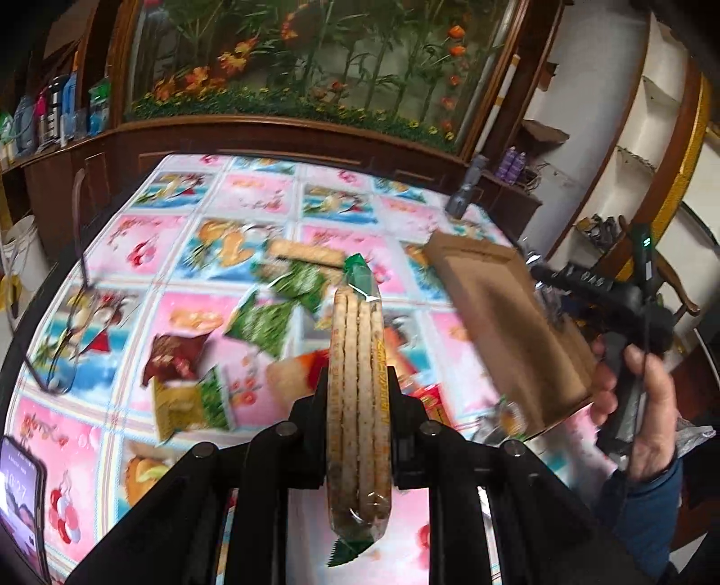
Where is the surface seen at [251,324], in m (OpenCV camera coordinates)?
(-0.086, 0.018, 0.213)

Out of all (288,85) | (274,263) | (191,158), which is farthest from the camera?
(288,85)

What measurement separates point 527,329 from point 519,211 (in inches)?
57.09

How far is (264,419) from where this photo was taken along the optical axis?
0.608 ft

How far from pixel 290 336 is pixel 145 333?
14.1 cm

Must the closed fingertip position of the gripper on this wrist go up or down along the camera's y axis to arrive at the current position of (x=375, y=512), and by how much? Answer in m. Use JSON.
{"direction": "down", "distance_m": 0.030}

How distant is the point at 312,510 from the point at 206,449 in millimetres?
127

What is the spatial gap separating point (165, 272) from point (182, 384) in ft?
0.51

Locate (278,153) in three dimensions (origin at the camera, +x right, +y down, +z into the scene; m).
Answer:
(-0.355, -0.662, 1.064)

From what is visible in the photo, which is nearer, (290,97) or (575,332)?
(575,332)

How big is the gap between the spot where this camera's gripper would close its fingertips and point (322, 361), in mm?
81

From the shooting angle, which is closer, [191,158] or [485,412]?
[485,412]

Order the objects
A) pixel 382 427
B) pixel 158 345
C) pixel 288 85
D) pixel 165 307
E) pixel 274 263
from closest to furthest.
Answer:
1. pixel 382 427
2. pixel 158 345
3. pixel 165 307
4. pixel 274 263
5. pixel 288 85

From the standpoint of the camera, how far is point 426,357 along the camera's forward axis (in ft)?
0.88

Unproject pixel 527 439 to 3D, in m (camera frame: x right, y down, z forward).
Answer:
(0.168, 0.135, 0.212)

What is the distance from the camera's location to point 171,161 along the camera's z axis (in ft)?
1.35

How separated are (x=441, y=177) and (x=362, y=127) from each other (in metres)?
0.52

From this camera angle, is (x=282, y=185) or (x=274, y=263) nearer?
(x=274, y=263)

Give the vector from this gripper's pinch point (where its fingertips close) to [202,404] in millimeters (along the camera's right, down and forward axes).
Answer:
(-105, 34, 27)

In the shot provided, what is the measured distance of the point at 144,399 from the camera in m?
0.16

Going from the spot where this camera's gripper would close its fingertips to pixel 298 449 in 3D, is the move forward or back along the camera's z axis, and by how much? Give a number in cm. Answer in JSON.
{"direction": "back", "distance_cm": 5.6}

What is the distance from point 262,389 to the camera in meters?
0.20

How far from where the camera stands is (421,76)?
39.48 inches

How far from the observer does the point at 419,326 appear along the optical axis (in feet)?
0.97

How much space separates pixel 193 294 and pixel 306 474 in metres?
0.24

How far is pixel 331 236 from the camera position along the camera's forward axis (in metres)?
0.37

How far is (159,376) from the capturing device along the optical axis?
0.532ft
